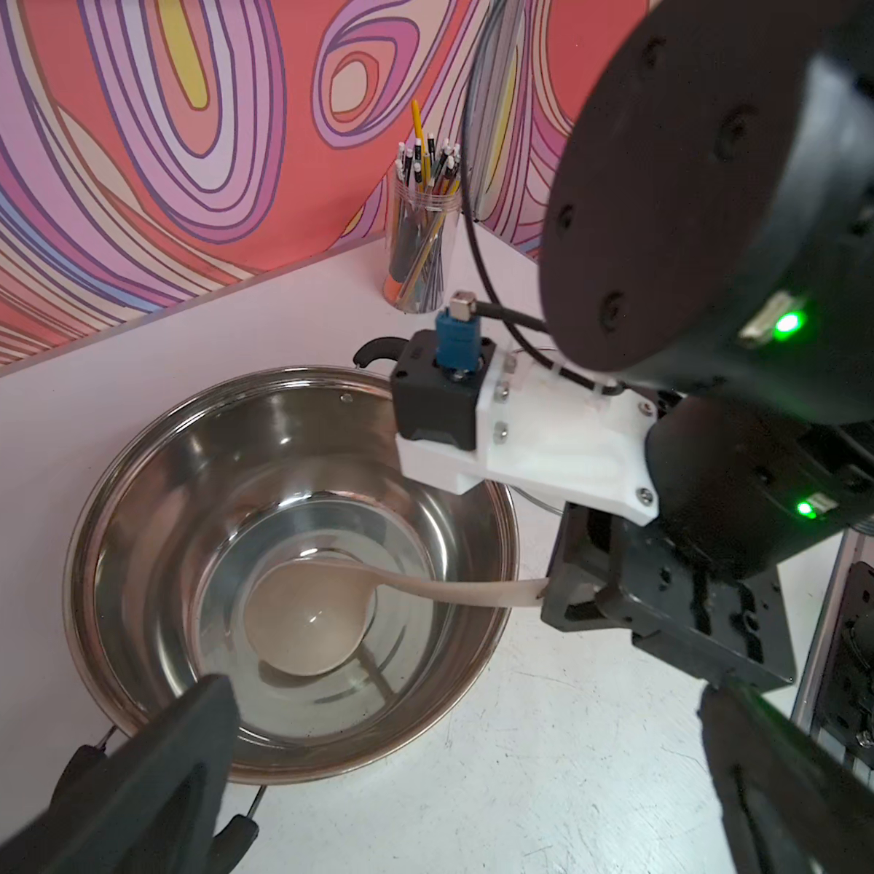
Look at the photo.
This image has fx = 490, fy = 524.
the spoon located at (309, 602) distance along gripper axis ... 8.9 in
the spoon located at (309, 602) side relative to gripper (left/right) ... left
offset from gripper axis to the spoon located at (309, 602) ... left by 5.0 in, down by 8.0 in
